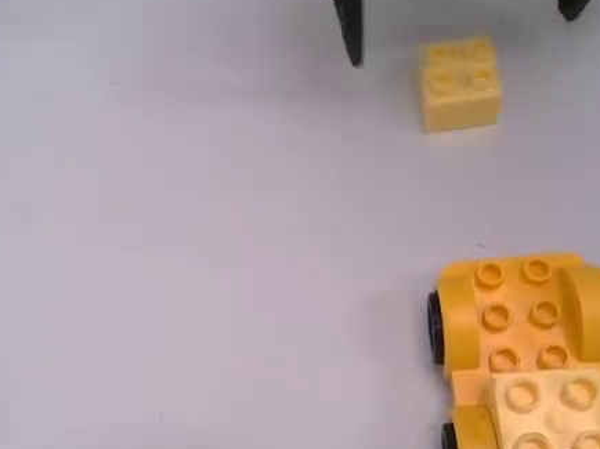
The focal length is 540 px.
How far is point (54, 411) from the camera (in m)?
0.233
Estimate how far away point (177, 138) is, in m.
0.279
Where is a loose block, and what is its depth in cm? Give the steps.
Pixel: (462, 86)
Opposite edges: (454, 40), (464, 128)
Size in the image = sqrt((464 - 454)^2 + (128 - 40)^2) = 89 px
Real size ≈ 4.1 cm
Distance from the camera = focal length * real size / size in the image = 540 * 4.1 / 89 = 24.9 cm
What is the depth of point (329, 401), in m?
0.211
